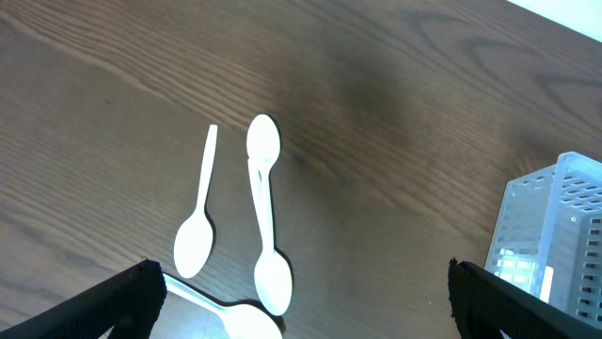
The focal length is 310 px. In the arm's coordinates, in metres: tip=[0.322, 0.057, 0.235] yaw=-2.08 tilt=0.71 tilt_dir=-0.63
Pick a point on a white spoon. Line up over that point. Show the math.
White spoon: pixel (273, 268)
Where the gripper would land: (278, 256)
Error right in the picture ≈ -0.004 m
Error up in the picture ≈ -0.013 m
Picture right, in the arm's axes = (cos(yaw), sin(yaw)) = (cos(-2.08), sin(-2.08)) = (-0.487, -0.873)
Picture up, in the arm's axes = (-sin(yaw), cos(yaw)) = (0.873, -0.487)
Move = error right × picture right + error up × picture up = -0.004 × (-0.487, -0.873) + (-0.013) × (0.873, -0.487) = (-0.009, 0.010) m
New position = tip + move = (0.322, 0.057) + (-0.009, 0.010) = (0.313, 0.067) m
Distance to move = √((-0.009)² + 0.010²) = 0.013 m
Lined up before moving (within 0.02 m)? 0.013 < 0.02, so yes
